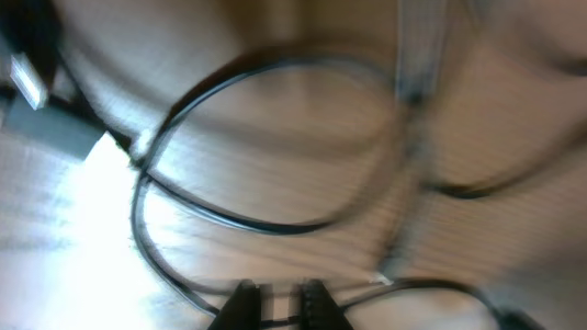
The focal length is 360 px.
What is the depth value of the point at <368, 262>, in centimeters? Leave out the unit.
21.7
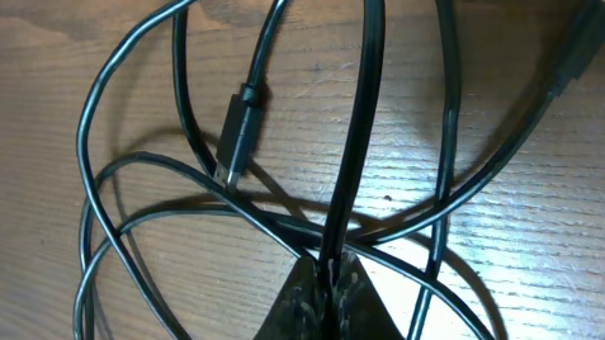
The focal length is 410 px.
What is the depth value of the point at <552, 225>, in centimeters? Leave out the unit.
12.8
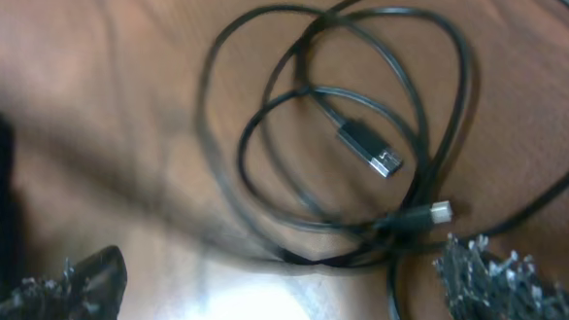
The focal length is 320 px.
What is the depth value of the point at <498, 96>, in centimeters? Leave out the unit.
17.8
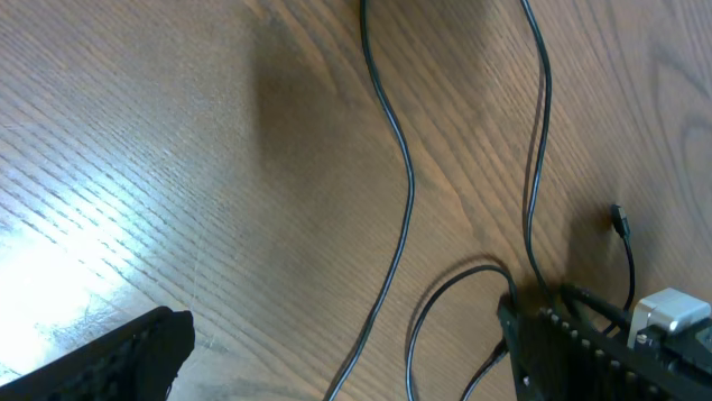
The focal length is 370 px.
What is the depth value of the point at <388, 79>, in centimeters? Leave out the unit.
25.4
